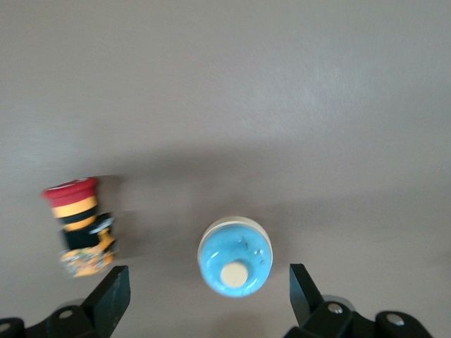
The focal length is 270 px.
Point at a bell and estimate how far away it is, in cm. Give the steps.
Pixel: (235, 255)
Edges: (235, 216), (235, 297)
Size in the image = 297 - 216 = 81 px
Real size ≈ 6.5 cm
Distance = focal length * real size / size in the image = 270 * 6.5 / 81 = 21.7 cm
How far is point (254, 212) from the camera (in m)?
0.238
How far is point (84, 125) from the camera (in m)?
0.233
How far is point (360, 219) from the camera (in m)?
0.234
